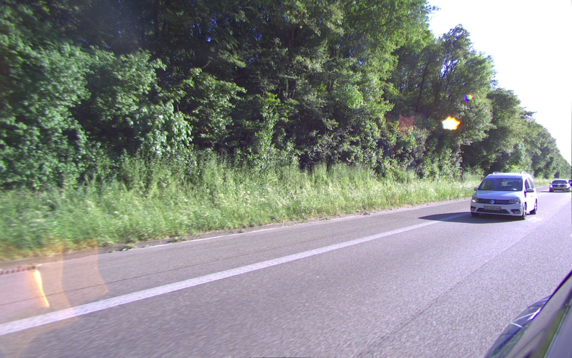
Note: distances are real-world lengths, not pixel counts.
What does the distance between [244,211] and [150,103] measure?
5.47 meters

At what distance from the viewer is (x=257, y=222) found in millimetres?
9202

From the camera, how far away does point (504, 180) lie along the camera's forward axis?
41.1 ft

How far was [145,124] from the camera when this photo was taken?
35.0 feet

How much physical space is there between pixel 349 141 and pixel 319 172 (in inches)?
144

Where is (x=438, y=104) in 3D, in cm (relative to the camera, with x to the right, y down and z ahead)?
(1921, -835, 3636)

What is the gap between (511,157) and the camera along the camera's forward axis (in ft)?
146

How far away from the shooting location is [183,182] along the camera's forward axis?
11.5 metres

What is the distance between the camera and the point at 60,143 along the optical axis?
9.18m

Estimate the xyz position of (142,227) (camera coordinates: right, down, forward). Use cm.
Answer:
(-330, 118, 701)

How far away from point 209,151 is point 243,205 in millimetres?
4197

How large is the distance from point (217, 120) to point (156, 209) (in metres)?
5.35

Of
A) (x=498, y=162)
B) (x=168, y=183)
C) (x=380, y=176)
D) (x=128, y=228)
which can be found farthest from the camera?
(x=498, y=162)

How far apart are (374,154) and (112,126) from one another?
633 inches

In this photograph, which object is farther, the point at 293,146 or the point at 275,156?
the point at 293,146

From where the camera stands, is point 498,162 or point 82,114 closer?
point 82,114

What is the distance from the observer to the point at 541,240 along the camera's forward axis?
7.10 meters

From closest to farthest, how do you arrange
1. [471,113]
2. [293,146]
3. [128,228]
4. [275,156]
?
1. [128,228]
2. [275,156]
3. [293,146]
4. [471,113]

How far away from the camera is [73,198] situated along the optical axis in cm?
792

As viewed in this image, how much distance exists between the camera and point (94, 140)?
36.2 feet

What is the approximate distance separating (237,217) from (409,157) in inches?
807

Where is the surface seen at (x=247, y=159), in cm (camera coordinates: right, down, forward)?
(-165, -71, 1389)
